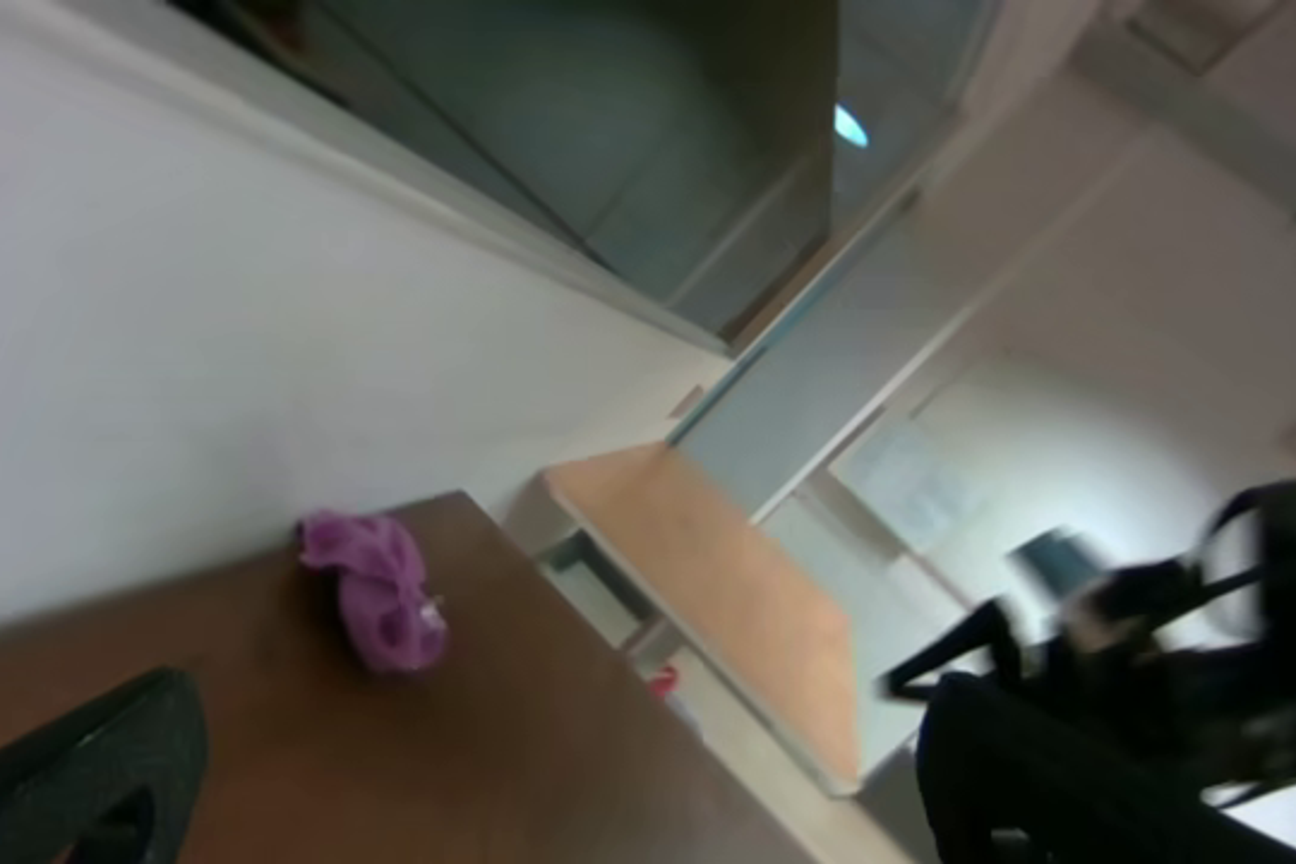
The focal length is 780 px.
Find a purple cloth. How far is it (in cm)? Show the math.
Position in the image: (378, 589)
Edges: (333, 511), (428, 667)
Span in pixels = √((428 - 333)² + (667 - 511)²) = 183 px
True span ≈ 18.6 cm
Depth = focal length · true span / span in pixels = 780 · 18.6 / 183 = 79.3 cm
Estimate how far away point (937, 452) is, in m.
2.443
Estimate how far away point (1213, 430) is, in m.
2.266
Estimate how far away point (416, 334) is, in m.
0.686
